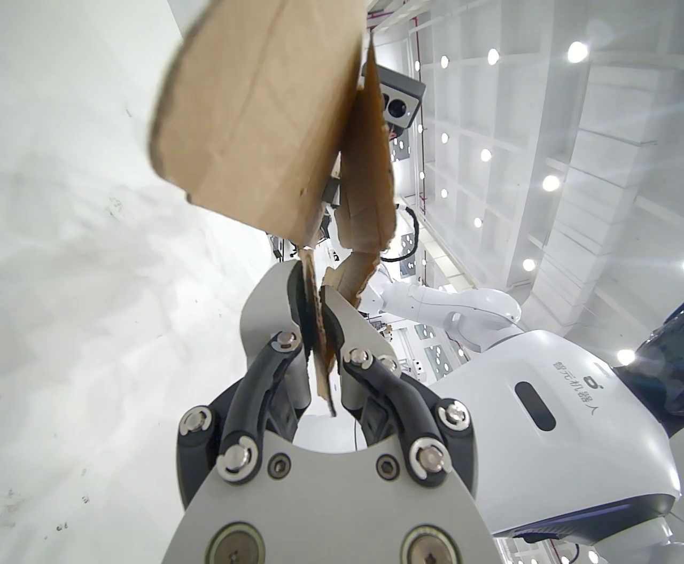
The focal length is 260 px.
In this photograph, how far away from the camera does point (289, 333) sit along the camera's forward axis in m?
0.094

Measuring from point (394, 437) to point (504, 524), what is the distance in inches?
16.52

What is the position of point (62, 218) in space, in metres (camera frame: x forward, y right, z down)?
(0.189, -0.216, -0.056)

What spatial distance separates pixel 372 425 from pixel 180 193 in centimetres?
40.1

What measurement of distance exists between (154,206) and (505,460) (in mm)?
548

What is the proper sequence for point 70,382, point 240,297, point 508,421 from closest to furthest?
point 70,382
point 508,421
point 240,297

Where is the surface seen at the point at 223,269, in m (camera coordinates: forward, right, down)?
(0.431, -0.185, -0.032)

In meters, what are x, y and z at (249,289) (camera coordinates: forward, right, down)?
(0.518, -0.170, 0.002)

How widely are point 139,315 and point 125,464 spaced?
0.129 meters

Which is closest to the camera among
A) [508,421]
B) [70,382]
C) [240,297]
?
[70,382]

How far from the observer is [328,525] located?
0.160ft

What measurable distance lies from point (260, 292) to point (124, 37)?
1.439ft

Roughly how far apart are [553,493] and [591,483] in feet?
0.144

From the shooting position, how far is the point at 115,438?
192mm

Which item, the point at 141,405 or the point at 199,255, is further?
the point at 199,255

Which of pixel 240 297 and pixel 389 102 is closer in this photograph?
pixel 389 102

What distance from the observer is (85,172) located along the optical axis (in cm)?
21.7

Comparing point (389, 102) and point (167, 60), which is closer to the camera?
point (389, 102)

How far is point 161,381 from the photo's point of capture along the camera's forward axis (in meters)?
0.252

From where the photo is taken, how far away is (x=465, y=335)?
570mm

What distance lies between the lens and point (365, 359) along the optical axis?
8.8 centimetres

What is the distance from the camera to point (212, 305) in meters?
0.375

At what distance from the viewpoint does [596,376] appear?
1.063 ft
